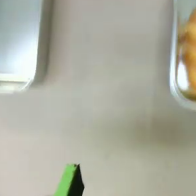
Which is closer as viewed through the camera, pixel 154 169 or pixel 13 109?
pixel 154 169

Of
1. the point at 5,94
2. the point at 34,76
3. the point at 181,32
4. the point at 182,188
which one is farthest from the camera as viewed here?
the point at 5,94

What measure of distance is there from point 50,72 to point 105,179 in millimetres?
152

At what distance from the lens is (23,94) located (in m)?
0.30

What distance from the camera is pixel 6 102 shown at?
31.0cm

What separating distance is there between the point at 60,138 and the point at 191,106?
166 millimetres

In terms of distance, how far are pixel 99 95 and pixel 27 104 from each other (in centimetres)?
9.5

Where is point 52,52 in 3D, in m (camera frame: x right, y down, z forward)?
(-0.056, -0.056, 0.292)

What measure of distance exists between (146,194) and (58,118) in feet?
0.49

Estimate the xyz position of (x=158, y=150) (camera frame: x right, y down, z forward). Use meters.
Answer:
(0.073, 0.064, 0.284)

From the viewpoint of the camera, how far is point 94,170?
0.30 metres

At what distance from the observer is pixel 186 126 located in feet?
0.90

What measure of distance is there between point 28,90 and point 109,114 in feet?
0.36

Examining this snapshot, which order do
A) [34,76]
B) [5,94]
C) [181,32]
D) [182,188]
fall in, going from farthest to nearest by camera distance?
[5,94] > [182,188] > [181,32] > [34,76]

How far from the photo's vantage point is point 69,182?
110 mm

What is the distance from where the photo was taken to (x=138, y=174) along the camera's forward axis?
29.2 cm

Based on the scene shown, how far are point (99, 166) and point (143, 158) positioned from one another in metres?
0.06

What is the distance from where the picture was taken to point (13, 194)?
0.33 m

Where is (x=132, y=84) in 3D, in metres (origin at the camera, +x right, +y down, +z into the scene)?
(0.040, -0.015, 0.281)

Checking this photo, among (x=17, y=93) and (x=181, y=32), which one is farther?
(x=17, y=93)

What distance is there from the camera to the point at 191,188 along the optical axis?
0.28 meters

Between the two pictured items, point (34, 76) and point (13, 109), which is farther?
point (13, 109)

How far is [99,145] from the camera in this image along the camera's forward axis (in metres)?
0.29
